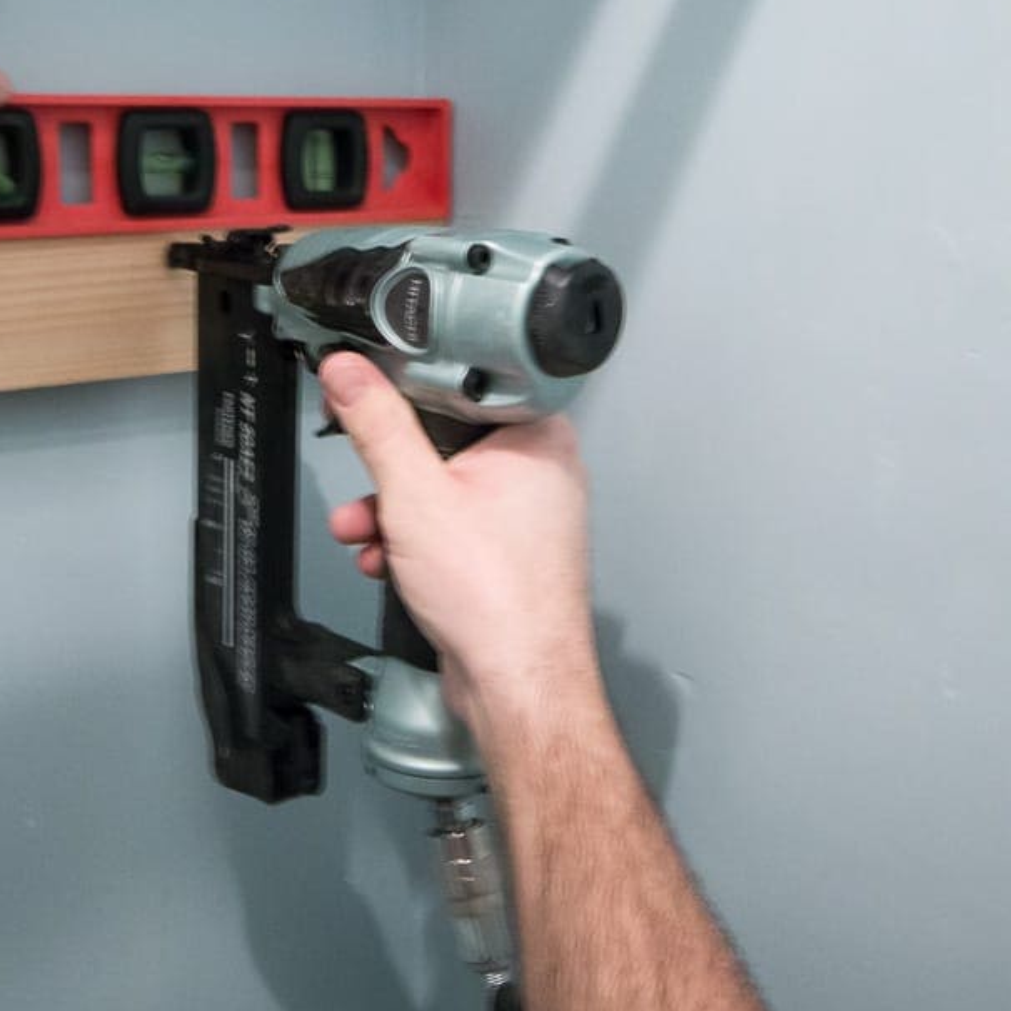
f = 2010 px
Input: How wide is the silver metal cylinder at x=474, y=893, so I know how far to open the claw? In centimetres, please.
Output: 1.8
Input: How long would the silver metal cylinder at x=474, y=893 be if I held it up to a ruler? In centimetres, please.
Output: 5.2
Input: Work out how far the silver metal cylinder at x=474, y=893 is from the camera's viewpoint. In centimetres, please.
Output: 64.5
